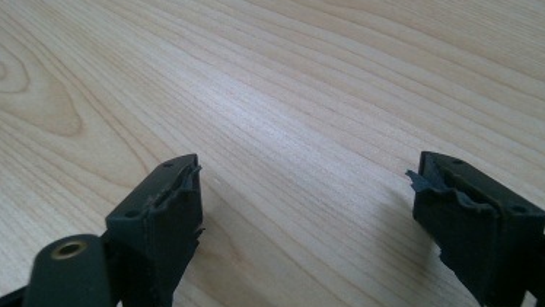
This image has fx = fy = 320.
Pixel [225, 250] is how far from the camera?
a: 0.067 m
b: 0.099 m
b
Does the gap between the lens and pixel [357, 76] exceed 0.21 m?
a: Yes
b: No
b
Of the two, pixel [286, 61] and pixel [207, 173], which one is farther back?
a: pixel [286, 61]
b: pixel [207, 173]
a
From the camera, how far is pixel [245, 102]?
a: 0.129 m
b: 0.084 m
a
